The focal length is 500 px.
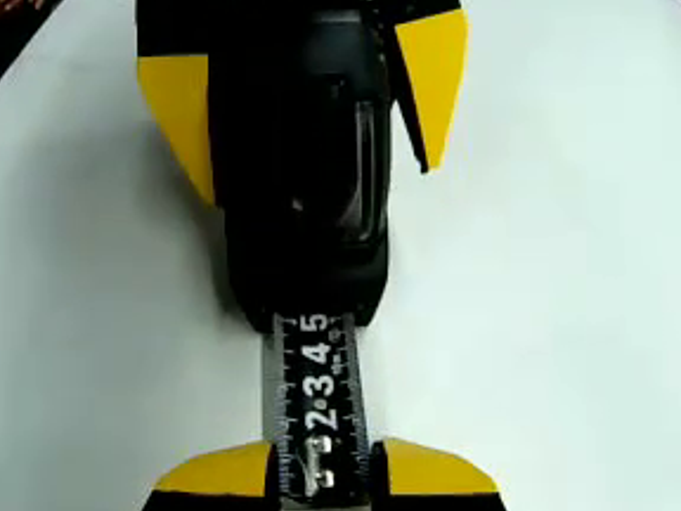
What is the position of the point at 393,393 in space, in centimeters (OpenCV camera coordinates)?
(1.6, 4.2, 14.6)

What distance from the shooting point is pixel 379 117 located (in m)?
0.114

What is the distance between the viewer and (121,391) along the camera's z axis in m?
0.145

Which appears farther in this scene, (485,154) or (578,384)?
(485,154)

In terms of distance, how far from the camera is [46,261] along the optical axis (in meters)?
0.175

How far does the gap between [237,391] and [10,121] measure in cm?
21.1

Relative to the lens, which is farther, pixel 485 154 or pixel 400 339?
pixel 485 154

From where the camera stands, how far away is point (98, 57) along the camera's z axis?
26.9 cm

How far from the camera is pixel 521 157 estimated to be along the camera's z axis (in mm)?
205

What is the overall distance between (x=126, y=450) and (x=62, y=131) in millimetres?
172

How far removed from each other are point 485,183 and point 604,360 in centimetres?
8.6

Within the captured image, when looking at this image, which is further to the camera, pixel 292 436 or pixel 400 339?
pixel 400 339

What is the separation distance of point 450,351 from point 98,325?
0.118 metres

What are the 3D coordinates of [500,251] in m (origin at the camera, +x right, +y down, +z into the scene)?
(0.058, 0.000, 0.177)

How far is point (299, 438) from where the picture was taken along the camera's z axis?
0.126 metres

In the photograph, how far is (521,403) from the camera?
142 mm

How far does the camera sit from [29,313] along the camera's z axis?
0.526ft

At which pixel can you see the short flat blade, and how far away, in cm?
(315, 393), 13.4 cm
